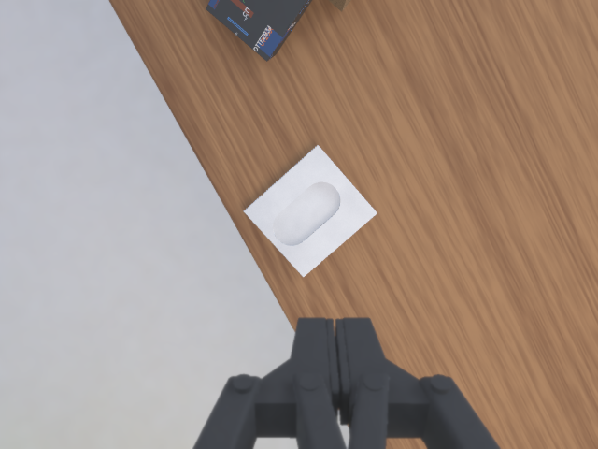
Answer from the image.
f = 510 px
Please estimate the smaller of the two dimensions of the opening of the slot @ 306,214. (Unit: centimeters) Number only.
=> 3.2
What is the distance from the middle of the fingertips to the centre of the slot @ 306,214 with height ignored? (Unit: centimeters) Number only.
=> 0.3
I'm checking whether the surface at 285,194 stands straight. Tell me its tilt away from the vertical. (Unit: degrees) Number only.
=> 90
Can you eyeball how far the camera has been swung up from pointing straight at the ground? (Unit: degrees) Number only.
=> 8
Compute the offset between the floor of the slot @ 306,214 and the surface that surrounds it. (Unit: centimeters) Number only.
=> 0.4
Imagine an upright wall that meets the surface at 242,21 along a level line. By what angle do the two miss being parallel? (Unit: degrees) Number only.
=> 57
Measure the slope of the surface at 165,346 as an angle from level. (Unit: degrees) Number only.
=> 0
